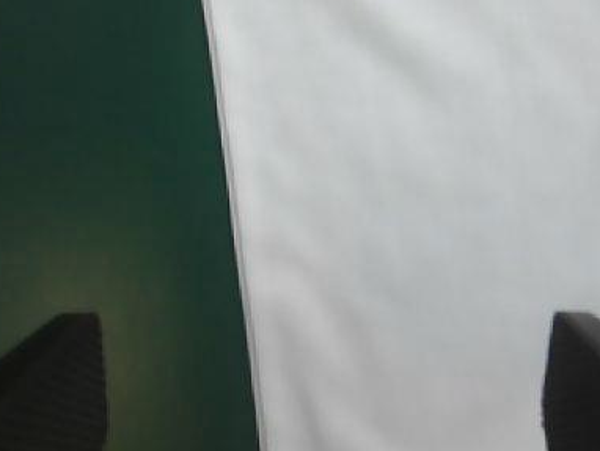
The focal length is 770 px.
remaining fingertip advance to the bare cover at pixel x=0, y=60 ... 14 centimetres
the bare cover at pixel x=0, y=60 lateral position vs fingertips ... Left by 10 centimetres
